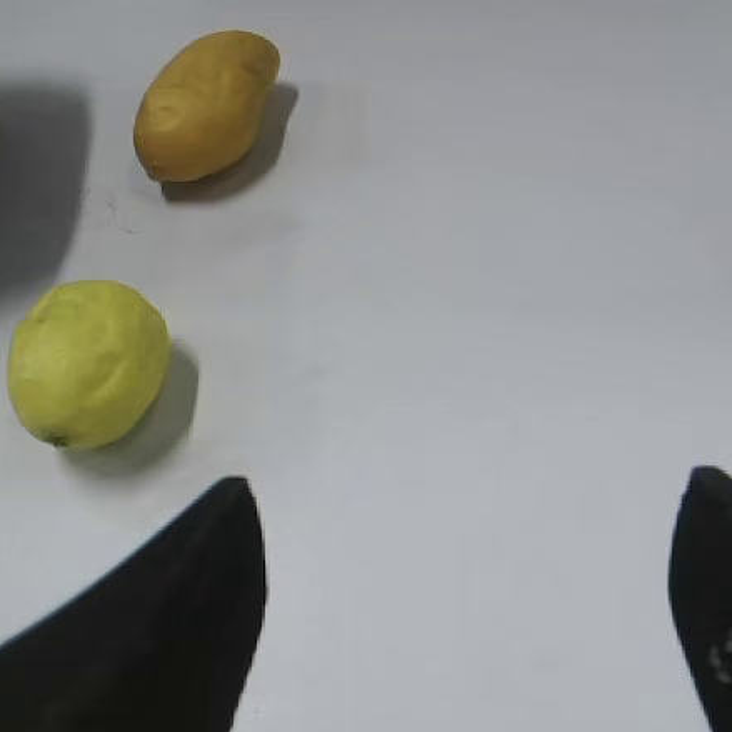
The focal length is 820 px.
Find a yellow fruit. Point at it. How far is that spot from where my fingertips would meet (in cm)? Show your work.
Where the fingertips would meet: at (474, 541), depth ≈ 12.1 cm
Yellow fruit: at (90, 349), depth ≈ 33.2 cm
Ahead = object depth − fingertip depth = 33.2 − 12.1 = 21.1 cm
Right of the fingertips ≈ -15.7 cm
Down from the fingertips ≈ -3.4 cm
Distance = √(ahead² + right² + down²) = √(21.1² + (-15.7)² + (-3.4)²) = 26.5 cm
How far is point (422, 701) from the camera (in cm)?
30.8
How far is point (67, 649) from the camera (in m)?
0.08
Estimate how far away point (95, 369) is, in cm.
33.1
